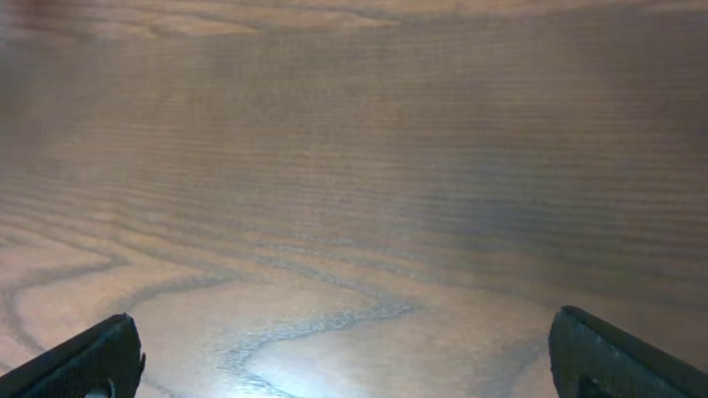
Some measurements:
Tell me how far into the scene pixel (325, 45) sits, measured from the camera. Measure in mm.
288
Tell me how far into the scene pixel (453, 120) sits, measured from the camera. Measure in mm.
250
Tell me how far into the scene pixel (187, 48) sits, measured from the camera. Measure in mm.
319
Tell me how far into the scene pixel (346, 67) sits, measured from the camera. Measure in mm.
279
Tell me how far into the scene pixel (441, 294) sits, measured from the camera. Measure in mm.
225
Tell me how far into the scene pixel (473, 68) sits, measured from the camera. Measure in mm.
257
